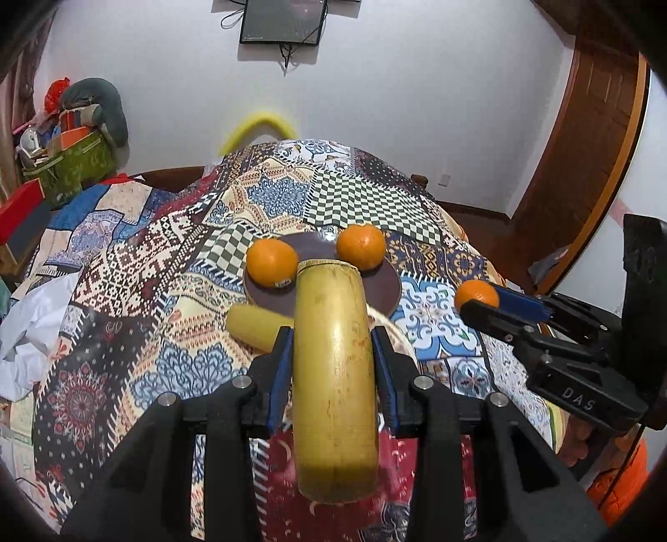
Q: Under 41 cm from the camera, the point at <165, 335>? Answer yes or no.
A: Yes
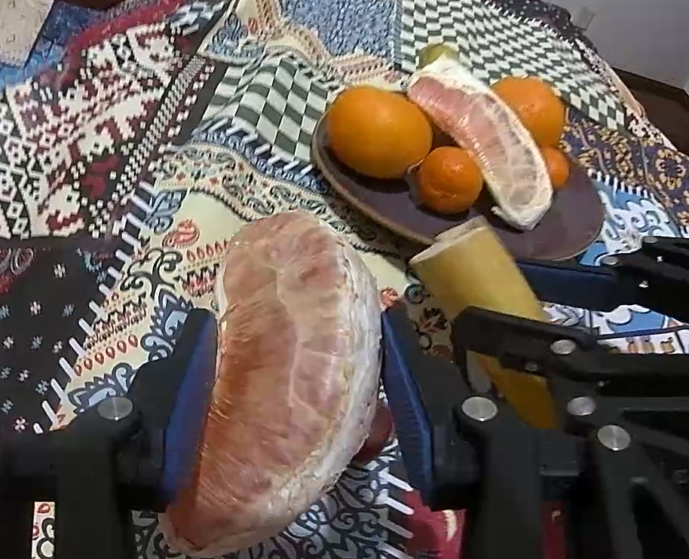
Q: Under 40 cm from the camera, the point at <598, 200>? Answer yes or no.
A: Yes
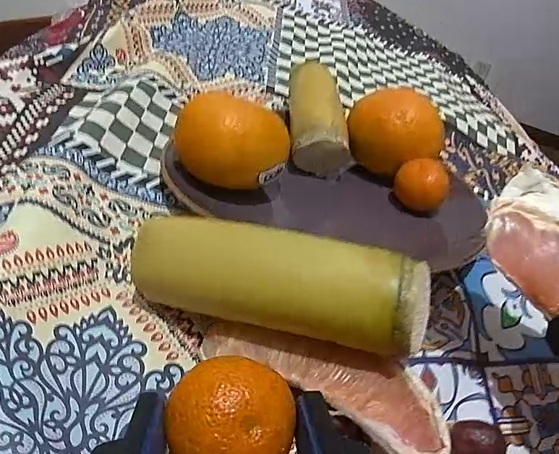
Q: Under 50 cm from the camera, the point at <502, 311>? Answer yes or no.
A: Yes
